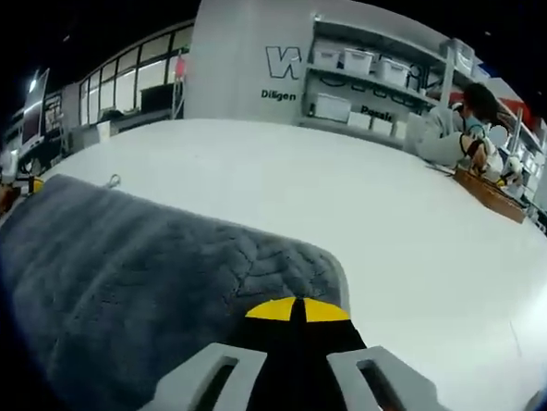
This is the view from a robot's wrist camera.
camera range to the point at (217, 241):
15.8 cm
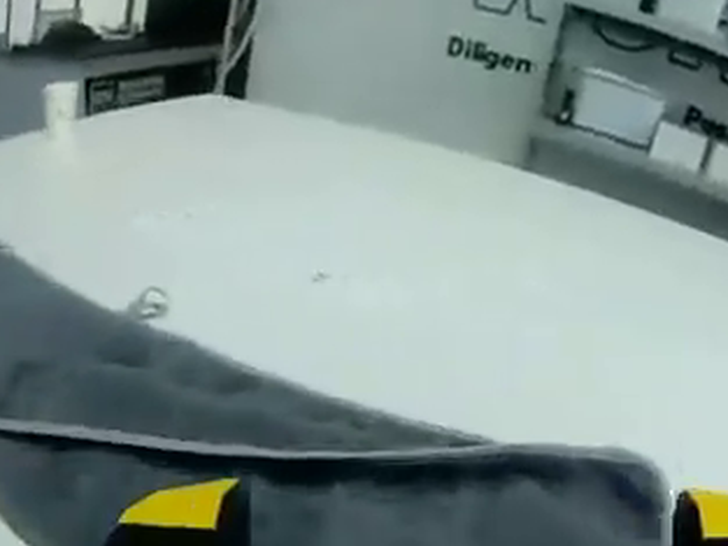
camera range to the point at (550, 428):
29.6 cm
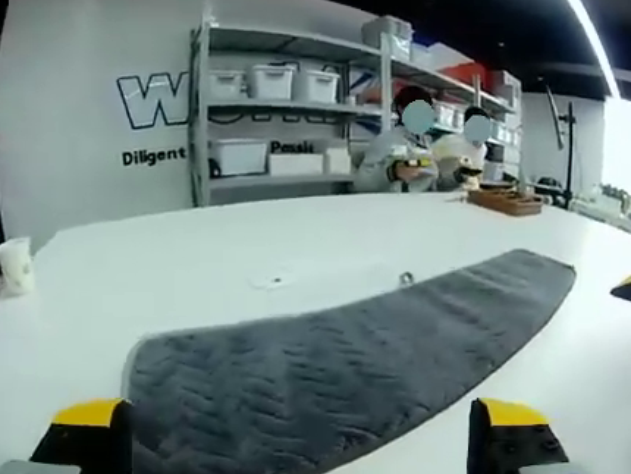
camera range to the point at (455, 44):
362.2 cm
